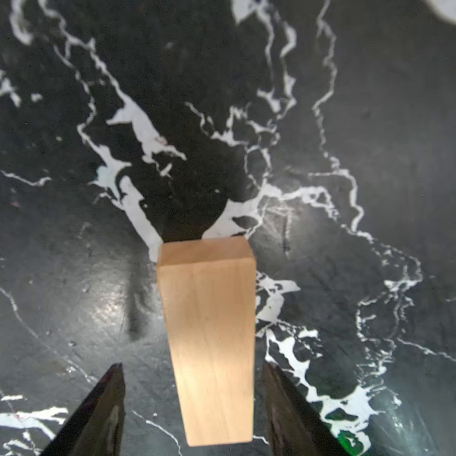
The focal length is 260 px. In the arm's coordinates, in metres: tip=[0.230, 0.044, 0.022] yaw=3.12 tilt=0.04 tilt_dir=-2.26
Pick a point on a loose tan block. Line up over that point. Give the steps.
Loose tan block: at (209, 339)
Where the gripper would land: (198, 376)
Error right in the picture ≈ 0.004 m
Error up in the picture ≈ 0.019 m
Picture right, in the arm's axes = (cos(yaw), sin(yaw)) = (cos(3.12), sin(3.12)) = (-1.000, 0.022)
Picture up, in the arm's axes = (-sin(yaw), cos(yaw)) = (-0.022, -1.000)
Move = error right × picture right + error up × picture up = 0.004 × (-1.000, 0.022) + 0.019 × (-0.022, -1.000) = (-0.004, -0.019) m
New position = tip + move = (0.230, 0.044) + (-0.004, -0.019) = (0.226, 0.025) m
Distance to move = √((-0.004)² + (-0.019)²) = 0.019 m
Already lined up (within 0.02 m)? 0.019 < 0.02, so yes
